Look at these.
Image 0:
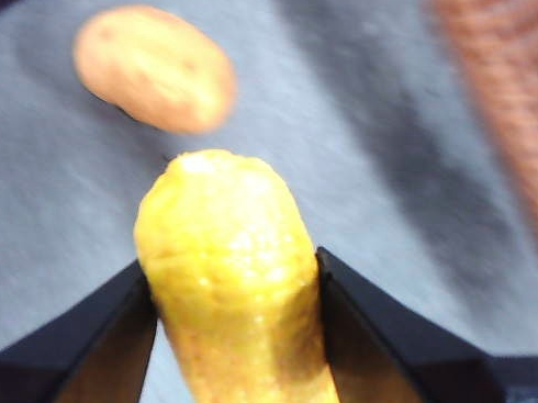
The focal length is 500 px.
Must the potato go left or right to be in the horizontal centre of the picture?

Right

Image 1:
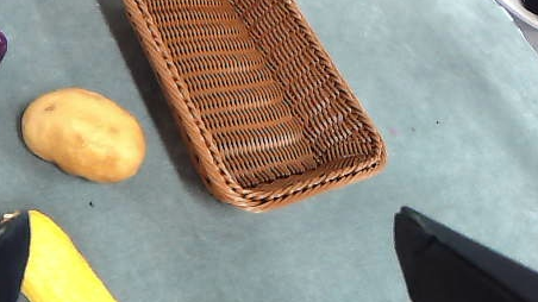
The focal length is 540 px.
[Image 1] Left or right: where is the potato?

Left

